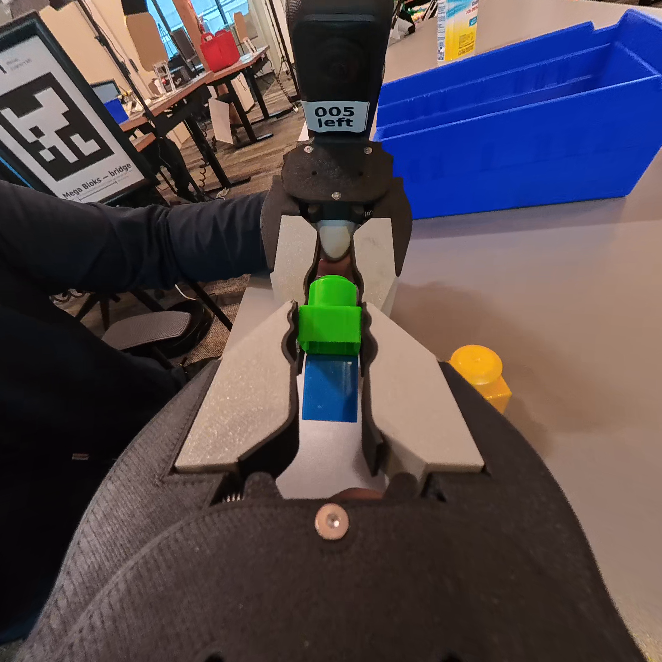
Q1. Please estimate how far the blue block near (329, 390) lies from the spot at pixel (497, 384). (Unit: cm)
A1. 10.0 centimeters

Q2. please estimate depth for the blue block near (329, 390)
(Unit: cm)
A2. 14.1 centimeters

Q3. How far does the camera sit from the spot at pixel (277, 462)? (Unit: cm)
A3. 7.1 centimeters

